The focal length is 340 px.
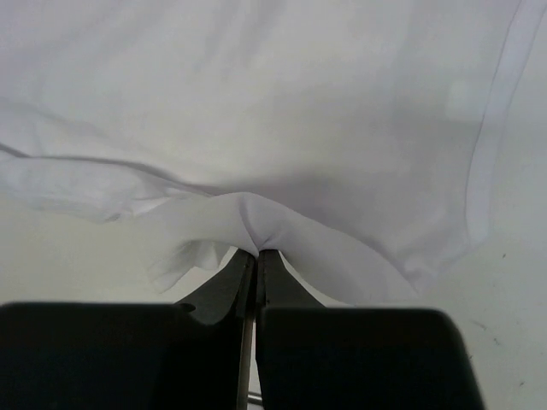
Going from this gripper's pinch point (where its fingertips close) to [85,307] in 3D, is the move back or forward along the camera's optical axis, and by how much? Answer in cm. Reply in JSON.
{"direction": "back", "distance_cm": 11.6}

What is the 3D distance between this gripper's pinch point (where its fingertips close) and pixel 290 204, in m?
0.12

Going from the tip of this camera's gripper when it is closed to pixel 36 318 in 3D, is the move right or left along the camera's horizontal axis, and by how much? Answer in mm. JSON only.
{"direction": "left", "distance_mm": 17}

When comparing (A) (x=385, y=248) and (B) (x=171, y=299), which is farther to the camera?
(B) (x=171, y=299)

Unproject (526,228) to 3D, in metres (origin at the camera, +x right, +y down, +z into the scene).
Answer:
(0.179, 0.013, 0.234)

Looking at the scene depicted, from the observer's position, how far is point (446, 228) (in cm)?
24.5

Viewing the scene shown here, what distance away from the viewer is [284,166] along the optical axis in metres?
0.25

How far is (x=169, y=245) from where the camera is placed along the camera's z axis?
0.957ft

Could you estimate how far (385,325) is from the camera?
3.3 cm

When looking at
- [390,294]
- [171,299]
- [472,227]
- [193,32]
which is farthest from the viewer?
[171,299]

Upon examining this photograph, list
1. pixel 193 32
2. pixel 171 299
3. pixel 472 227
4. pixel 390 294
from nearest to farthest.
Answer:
pixel 193 32, pixel 472 227, pixel 390 294, pixel 171 299

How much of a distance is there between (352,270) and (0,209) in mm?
329

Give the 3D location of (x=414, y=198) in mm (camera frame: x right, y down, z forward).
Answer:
(102, -8, 240)

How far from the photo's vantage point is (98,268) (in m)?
0.33

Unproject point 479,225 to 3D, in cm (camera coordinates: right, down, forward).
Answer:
(14.9, 1.1, 24.0)

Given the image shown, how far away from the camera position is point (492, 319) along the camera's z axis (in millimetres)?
269

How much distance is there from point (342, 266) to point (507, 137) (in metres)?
0.14

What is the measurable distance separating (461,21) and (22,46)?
0.30m

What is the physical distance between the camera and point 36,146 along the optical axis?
0.28m

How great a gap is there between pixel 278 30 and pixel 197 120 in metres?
0.08

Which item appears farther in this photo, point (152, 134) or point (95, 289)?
point (95, 289)

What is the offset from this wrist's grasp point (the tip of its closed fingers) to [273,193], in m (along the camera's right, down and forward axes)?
(0.006, -0.029, 0.110)

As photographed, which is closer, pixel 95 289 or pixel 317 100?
pixel 317 100

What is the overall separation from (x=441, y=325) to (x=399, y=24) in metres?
0.21

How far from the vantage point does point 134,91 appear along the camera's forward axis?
0.24m

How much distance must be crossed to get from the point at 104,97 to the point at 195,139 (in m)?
0.08

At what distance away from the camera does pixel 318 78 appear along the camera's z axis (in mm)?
218
